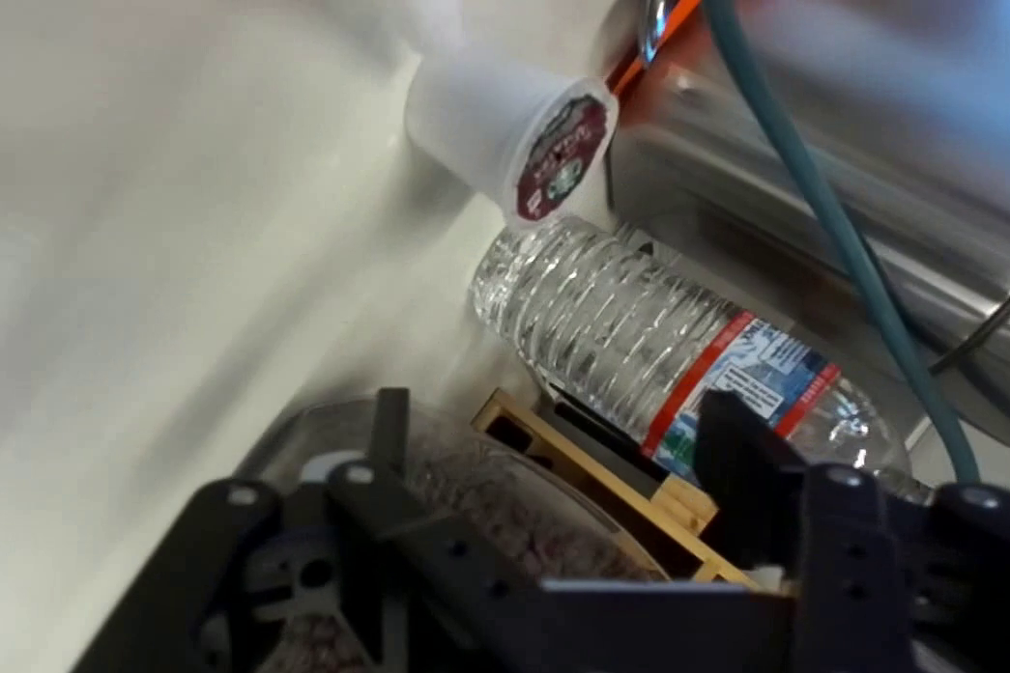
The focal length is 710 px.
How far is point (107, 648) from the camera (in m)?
0.082
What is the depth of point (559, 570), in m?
0.250
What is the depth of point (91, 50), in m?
0.135
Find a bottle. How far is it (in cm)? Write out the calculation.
Location: (625, 334)
Edge pixels: (654, 459), (744, 309)
Size in the image = √((744 − 654)² + (459 − 309)²) = 175 px
Real size ≈ 6.9 cm
Depth = focal length × real size / size in the image = 710 × 6.9 / 175 = 28.0 cm
